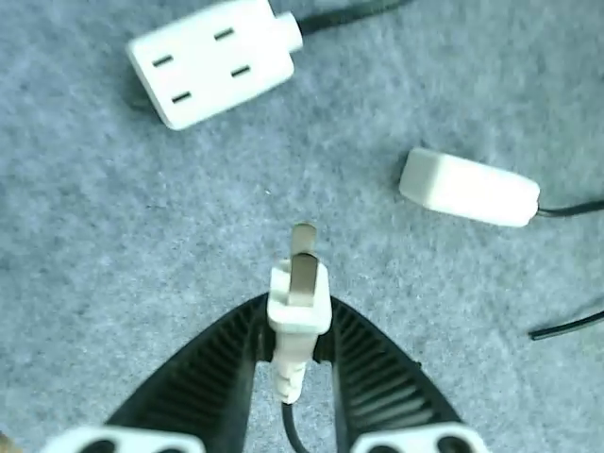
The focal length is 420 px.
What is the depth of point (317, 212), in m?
0.176
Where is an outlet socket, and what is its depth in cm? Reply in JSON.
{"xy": [212, 61], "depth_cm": 13.5}
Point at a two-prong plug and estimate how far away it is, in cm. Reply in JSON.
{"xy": [299, 293], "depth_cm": 11.2}
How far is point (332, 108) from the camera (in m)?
0.167
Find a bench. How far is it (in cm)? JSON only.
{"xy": [93, 235], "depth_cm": 15.6}
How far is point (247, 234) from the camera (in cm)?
17.1
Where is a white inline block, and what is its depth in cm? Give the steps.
Position in the image: (469, 187)
Edges: (402, 172), (537, 207)
Apparent size = √((537 − 402)² + (207 − 172)²) = 139 px
True size ≈ 5.4 cm
Distance from the camera = focal length × true size ÷ apparent size = 420 × 5.4 ÷ 139 = 16.3 cm
